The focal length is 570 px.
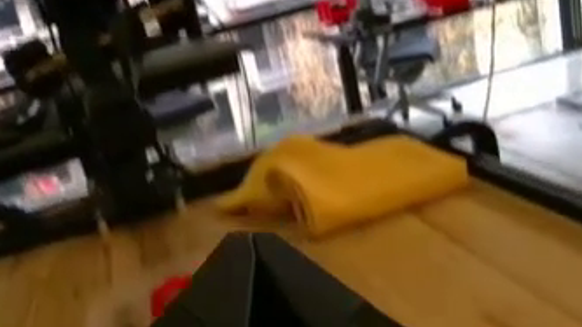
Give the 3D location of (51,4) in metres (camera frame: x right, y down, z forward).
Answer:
(-0.230, -0.154, 0.517)

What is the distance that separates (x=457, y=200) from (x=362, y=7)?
2.322 metres

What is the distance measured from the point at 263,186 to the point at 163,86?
26.47 inches

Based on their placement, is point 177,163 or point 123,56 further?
point 177,163

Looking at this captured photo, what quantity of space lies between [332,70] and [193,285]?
3727 millimetres

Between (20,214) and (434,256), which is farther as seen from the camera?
(20,214)

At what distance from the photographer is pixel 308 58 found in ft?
12.153

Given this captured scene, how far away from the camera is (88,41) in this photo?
0.513 meters

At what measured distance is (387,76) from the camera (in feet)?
12.362

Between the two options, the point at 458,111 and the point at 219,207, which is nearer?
the point at 219,207

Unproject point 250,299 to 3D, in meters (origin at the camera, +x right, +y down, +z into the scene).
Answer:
(-0.006, 0.018, 0.077)

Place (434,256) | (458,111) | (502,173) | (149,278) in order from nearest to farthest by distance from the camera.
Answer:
1. (434,256)
2. (149,278)
3. (502,173)
4. (458,111)

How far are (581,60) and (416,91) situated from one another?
1.117 metres

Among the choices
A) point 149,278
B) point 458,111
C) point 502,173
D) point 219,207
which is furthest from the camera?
point 458,111

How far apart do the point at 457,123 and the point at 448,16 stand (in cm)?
201.6

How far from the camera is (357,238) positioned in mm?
568

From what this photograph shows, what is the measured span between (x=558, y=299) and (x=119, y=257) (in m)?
0.432

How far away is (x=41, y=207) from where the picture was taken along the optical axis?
795 mm

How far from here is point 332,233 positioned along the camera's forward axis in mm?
590

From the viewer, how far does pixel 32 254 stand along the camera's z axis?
688 mm

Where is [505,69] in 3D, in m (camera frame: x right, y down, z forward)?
(1.395, -0.626, 4.011)

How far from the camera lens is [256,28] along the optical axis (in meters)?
3.615

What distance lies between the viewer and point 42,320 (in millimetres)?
519
